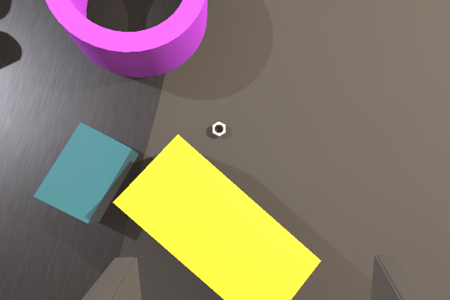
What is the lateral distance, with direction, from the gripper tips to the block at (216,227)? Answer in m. 0.024 m left.
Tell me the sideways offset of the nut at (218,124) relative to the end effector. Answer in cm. 2.8 cm left.
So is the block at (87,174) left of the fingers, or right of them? Left.
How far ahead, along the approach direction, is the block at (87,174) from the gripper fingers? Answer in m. 0.115 m.
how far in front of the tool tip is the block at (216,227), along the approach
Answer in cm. 9.3 cm.
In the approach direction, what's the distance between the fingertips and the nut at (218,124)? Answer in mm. 163 mm.
